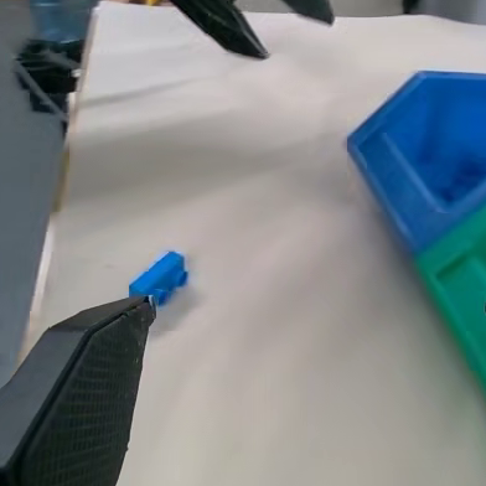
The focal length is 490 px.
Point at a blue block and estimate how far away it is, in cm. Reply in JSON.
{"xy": [158, 278], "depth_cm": 23.6}
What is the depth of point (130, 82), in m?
0.434
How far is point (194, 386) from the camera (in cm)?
21.3
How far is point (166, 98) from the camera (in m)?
0.417
